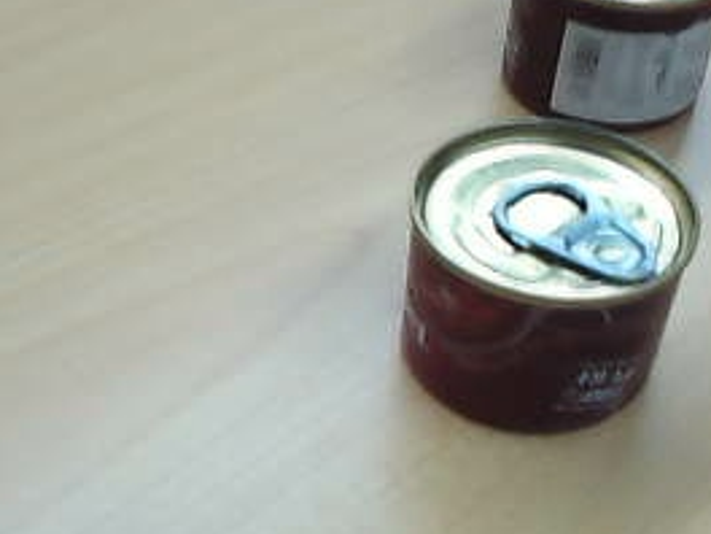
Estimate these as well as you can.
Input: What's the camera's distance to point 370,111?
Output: 33.0 centimetres
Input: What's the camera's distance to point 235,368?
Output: 25.6 centimetres
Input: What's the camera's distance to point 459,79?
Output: 34.5 centimetres
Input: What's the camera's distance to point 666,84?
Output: 32.1 centimetres
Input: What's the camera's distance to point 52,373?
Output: 25.3 centimetres
